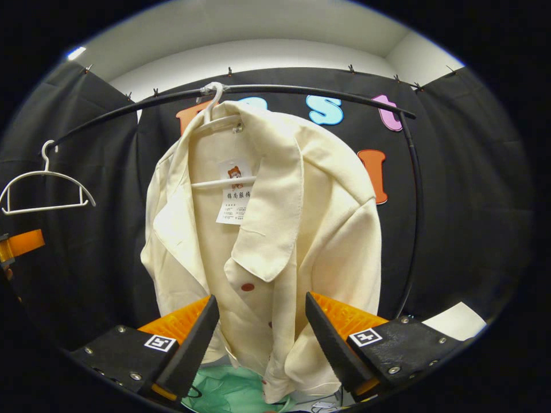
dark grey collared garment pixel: not in frame
